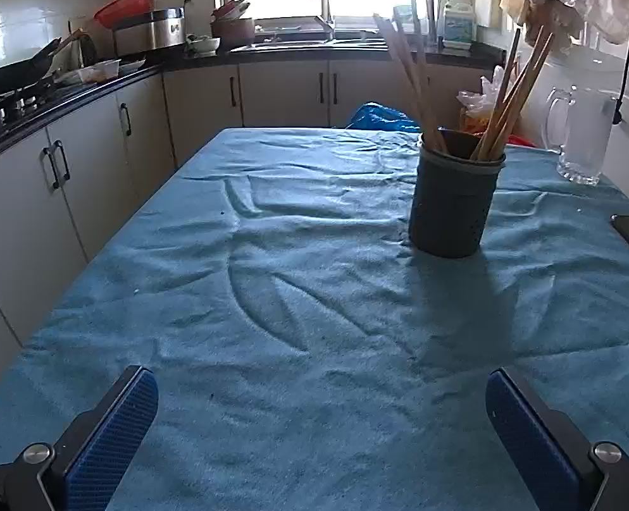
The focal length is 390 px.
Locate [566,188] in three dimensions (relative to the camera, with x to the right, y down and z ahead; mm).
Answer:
(373, -100, 484)

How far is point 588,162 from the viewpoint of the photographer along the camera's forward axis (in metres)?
0.496

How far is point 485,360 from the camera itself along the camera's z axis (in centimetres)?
24.9

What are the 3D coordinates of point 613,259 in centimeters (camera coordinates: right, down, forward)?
(33.4, 0.4, 34.2)

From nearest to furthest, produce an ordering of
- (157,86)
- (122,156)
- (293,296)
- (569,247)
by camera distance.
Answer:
1. (293,296)
2. (569,247)
3. (122,156)
4. (157,86)

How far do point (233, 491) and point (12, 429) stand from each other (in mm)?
168

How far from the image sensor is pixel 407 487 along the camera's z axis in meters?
0.177

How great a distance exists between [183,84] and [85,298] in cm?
146.4

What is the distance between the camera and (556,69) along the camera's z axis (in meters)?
0.875

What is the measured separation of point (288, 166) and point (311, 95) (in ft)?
3.537

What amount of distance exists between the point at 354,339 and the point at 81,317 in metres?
0.225

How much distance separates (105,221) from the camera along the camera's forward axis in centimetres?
122.0

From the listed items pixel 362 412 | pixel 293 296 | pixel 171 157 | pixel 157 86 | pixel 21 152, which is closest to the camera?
pixel 362 412

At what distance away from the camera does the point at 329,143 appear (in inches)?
24.11

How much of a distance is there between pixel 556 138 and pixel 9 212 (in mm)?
1228

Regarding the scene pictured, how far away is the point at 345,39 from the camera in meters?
1.724

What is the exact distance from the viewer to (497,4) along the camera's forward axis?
122.1 cm

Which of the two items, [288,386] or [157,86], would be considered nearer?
[288,386]

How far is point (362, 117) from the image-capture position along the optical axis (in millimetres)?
1048

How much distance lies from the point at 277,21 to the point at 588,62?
1642 mm

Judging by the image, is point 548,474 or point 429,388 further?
point 429,388

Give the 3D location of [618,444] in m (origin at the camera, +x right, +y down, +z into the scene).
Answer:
(0.199, 0.125, 0.175)

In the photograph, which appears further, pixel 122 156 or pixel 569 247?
pixel 122 156
